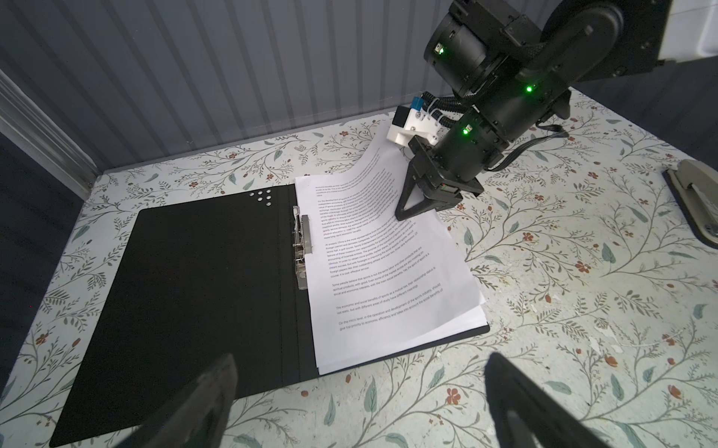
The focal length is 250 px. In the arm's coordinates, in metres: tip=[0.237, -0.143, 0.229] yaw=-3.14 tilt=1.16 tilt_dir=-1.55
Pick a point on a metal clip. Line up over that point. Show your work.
Metal clip: at (303, 240)
Going straight down, the gripper lands at: (365, 419)
Error right in the image ≈ -0.089 m
Error up in the image ≈ 0.206 m
Image right, in the arm's axes = (cos(yaw), sin(yaw)) = (cos(-3.14), sin(-3.14)) = (-1.000, -0.002)
Image up, in the arm's axes = (-sin(yaw), cos(yaw)) = (0.002, -1.000)
Move = error right × image right + error up × image up = -0.089 × (-1.000, -0.002) + 0.206 × (0.002, -1.000) = (0.089, -0.206) m
New position = tip + move = (0.237, -0.143) + (0.089, -0.206) = (0.326, -0.349) m
Length of the move = √(0.089² + (-0.206)²) = 0.224 m
Lined up before the move (within 0.02 m)? 0.224 ≥ 0.02, so no
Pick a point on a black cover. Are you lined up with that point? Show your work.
Black cover: at (205, 296)
Going straight down, the gripper lands at: (365, 419)
Error right in the image ≈ -0.215 m
Error up in the image ≈ 0.129 m
Image right, in the arm's axes = (cos(yaw), sin(yaw)) = (cos(-3.14), sin(-3.14)) = (-1.000, -0.002)
Image up, in the arm's axes = (-sin(yaw), cos(yaw)) = (0.002, -1.000)
Move = error right × image right + error up × image up = -0.215 × (-1.000, -0.002) + 0.129 × (0.002, -1.000) = (0.215, -0.129) m
New position = tip + move = (0.237, -0.143) + (0.215, -0.129) = (0.452, -0.272) m
Length of the move = √(0.215² + (-0.129)²) = 0.251 m
Lined up (within 0.02 m)? 0.251 ≥ 0.02, so no
